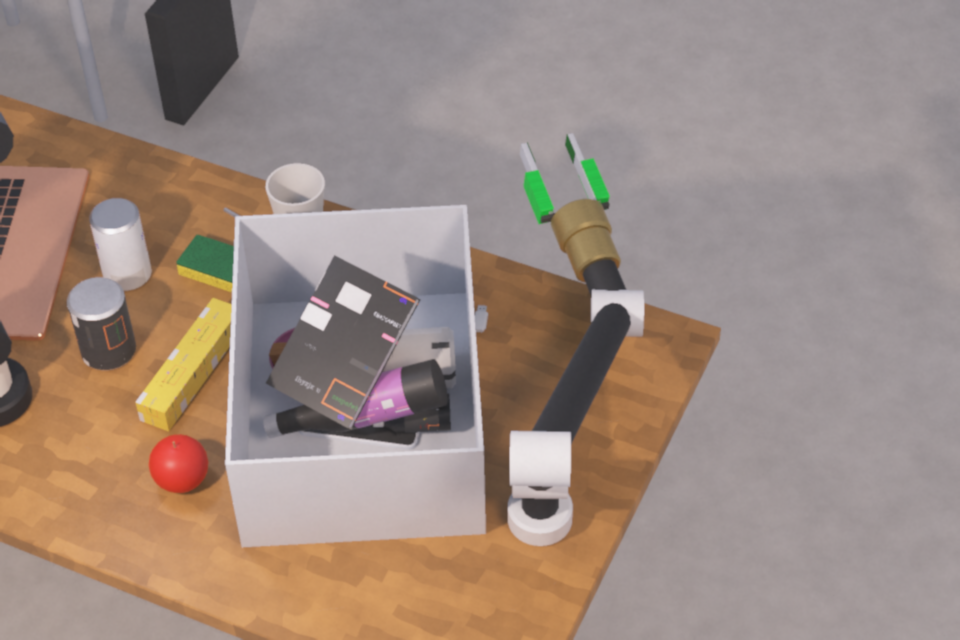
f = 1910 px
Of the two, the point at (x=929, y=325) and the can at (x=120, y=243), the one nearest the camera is the can at (x=120, y=243).
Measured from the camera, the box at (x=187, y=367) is 2.5 m away.
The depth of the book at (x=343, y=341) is 2.4 m.
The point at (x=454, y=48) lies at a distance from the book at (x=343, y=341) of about 1.8 m.
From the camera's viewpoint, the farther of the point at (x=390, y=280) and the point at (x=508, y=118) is the point at (x=508, y=118).
